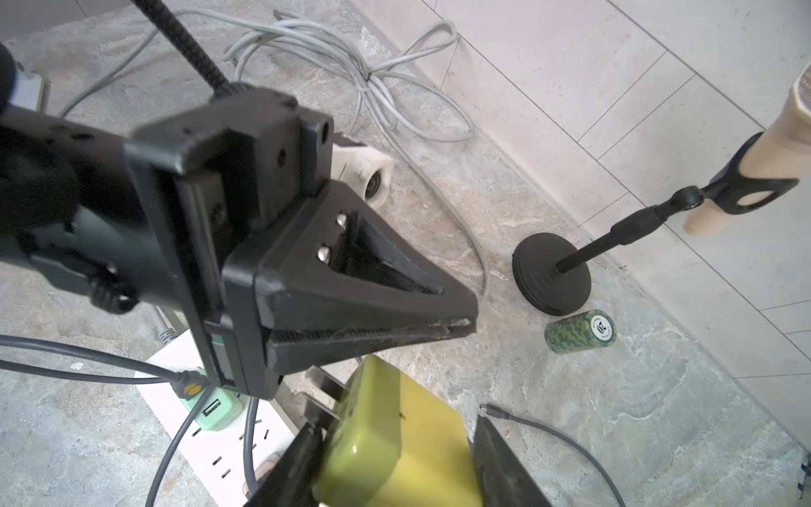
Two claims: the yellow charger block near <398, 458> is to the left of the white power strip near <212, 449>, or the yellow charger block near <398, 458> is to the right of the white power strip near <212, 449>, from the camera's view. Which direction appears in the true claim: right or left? right
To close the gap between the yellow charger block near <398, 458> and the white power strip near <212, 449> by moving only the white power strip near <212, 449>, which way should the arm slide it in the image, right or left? right
